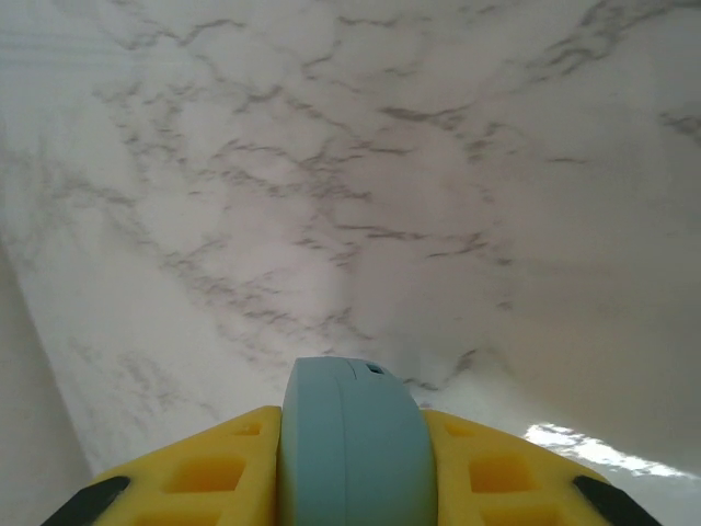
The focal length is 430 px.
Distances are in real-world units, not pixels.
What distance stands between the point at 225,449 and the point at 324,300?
0.066m

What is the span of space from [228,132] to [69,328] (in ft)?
1.088

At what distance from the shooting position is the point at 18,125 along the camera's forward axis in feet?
1.013

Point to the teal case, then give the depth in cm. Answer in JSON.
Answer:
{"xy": [353, 433], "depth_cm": 7.1}

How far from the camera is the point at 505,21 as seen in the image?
3.03 inches

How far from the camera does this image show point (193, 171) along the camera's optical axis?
0.538 ft

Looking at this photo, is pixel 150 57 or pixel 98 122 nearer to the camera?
pixel 150 57

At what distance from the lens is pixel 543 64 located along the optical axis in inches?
2.94

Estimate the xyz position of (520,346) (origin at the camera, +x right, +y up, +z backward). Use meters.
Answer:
(0.037, -0.017, -0.093)

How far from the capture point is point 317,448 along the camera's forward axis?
6.8 cm

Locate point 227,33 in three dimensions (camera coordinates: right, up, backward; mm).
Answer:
(-37, 70, -129)

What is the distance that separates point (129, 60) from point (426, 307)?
157 mm

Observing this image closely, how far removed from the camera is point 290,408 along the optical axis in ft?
0.256

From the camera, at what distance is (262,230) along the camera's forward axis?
144 millimetres

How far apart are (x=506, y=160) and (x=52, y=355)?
1.793 feet

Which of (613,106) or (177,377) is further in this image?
(177,377)

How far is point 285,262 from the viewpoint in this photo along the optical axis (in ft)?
0.462

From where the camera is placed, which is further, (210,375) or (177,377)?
(177,377)
